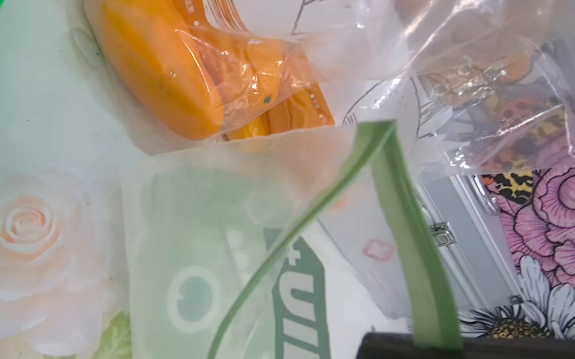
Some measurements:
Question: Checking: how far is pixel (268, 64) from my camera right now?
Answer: Approximately 27.8 cm

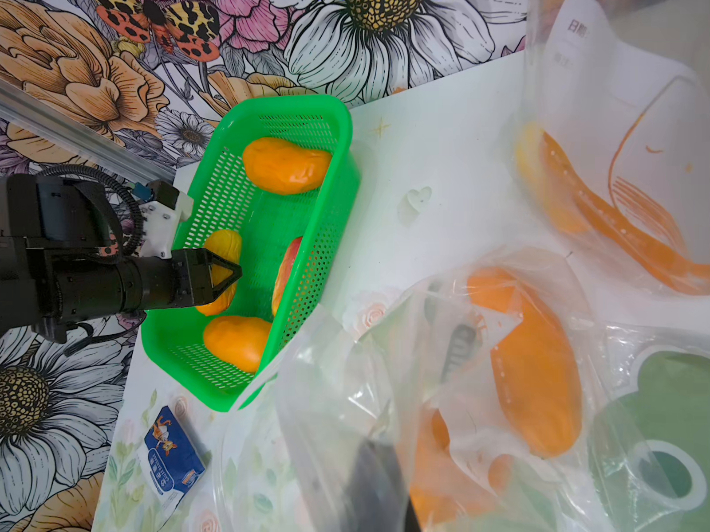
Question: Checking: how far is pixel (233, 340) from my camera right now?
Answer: Approximately 38.1 cm

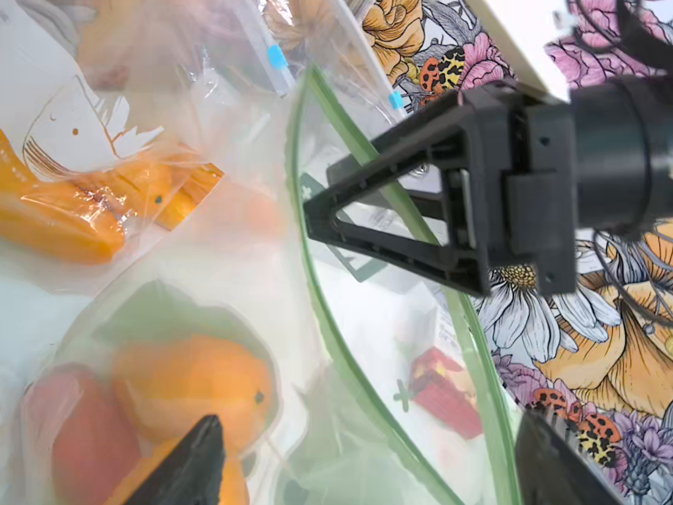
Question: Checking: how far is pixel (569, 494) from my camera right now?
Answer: Approximately 7.3 cm

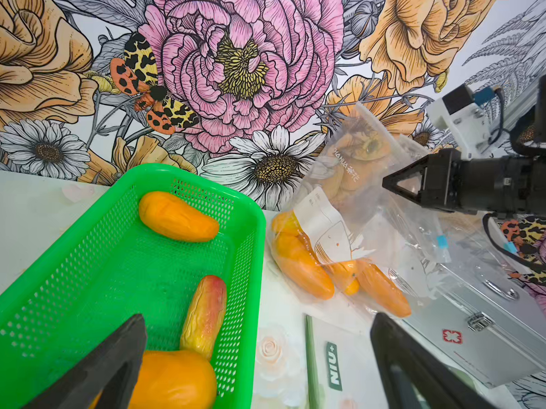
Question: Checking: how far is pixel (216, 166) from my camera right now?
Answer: Approximately 51.1 cm

